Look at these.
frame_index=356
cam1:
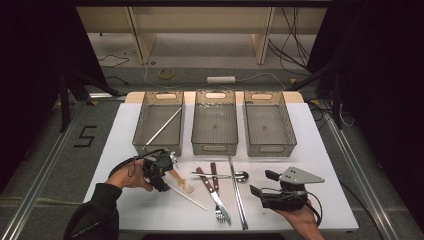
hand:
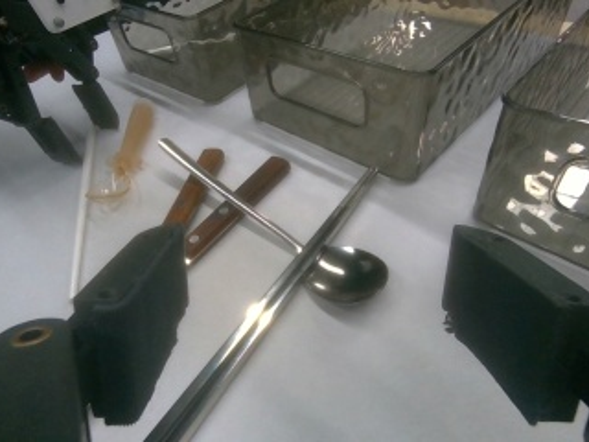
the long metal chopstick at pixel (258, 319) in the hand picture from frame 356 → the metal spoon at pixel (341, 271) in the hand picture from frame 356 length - 4.8 cm.
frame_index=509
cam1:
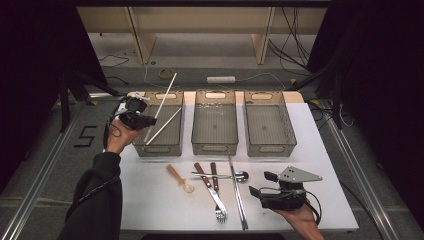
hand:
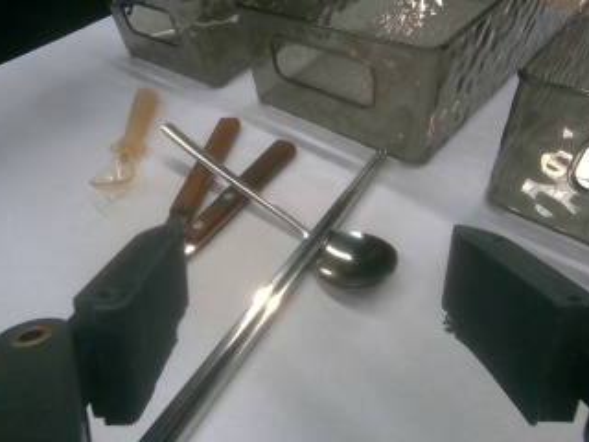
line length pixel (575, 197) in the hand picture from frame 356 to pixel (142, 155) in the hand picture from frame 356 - 28.1 cm.
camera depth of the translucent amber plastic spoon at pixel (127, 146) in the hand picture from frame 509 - 29.6 cm.
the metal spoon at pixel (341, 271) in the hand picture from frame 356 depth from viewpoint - 20.1 cm.
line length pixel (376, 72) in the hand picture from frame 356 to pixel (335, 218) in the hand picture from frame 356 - 8.5 cm.
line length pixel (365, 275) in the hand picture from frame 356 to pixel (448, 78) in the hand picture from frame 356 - 12.1 cm.
